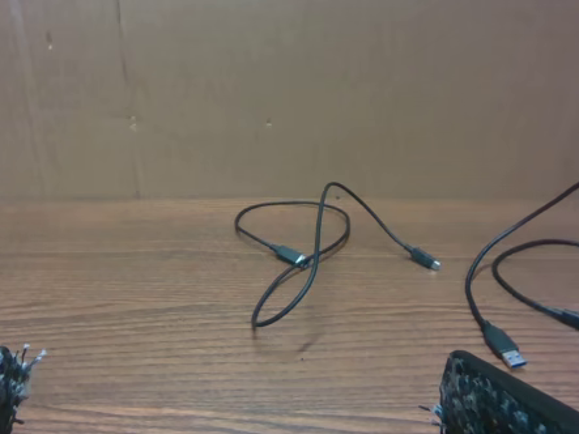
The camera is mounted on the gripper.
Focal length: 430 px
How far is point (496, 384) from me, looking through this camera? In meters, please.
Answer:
0.083
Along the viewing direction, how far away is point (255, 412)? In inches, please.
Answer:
11.8
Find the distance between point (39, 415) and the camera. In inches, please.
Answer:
11.1
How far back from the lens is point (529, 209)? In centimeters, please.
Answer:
62.7
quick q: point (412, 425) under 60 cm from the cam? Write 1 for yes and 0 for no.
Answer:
1
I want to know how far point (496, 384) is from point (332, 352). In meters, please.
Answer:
0.286
